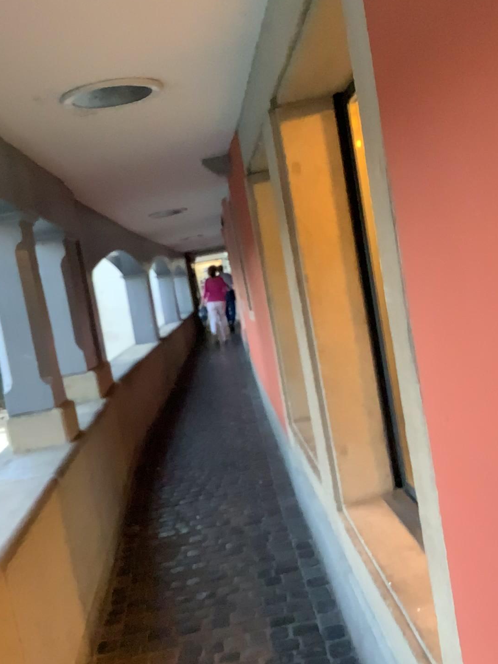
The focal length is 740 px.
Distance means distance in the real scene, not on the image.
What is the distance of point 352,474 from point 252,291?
198cm

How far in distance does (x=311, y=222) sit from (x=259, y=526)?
2144 millimetres

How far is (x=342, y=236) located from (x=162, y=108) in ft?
3.36

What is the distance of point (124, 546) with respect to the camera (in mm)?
4024

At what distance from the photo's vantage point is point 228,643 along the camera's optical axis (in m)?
2.77

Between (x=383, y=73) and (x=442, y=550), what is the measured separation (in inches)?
29.1

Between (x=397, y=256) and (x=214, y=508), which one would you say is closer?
(x=397, y=256)

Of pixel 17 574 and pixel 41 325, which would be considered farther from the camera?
pixel 41 325

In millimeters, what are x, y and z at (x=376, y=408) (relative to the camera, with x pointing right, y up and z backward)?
(441, -265, -2535)

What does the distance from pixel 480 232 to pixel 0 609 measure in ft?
5.46

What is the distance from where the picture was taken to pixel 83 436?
3.96 m

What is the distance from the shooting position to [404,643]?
1719mm

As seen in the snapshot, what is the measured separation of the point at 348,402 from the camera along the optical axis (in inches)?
99.2

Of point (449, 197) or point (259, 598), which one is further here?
point (259, 598)

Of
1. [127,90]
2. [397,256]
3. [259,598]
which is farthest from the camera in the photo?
[259,598]

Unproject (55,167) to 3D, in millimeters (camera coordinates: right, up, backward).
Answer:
(-1013, 864, -3916)

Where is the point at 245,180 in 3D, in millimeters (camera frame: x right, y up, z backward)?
(-18, 830, -4098)

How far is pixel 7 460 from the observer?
131 inches

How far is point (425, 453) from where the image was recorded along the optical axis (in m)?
1.21

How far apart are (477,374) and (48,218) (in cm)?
349

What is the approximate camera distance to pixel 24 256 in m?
3.54

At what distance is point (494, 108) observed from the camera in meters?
0.71

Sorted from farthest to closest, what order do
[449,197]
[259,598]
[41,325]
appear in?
[41,325]
[259,598]
[449,197]
